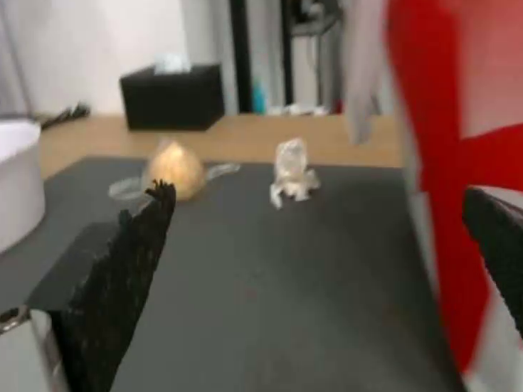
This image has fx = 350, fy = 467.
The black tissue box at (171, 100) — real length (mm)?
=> 219 millimeters
